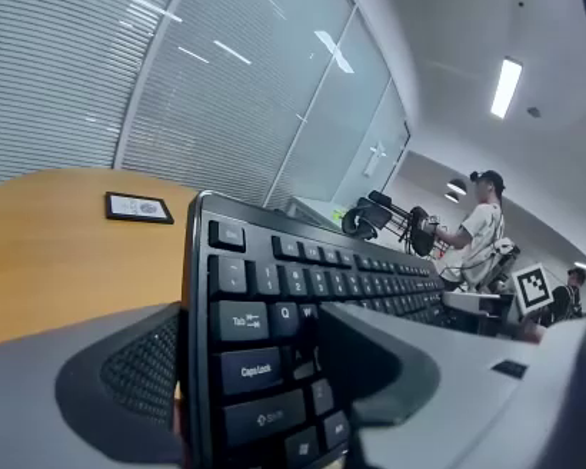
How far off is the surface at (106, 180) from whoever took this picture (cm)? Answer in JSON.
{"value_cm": 58.0}
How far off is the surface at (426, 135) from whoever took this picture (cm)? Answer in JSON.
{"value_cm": 343.9}
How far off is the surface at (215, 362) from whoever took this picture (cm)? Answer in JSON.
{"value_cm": 7.1}
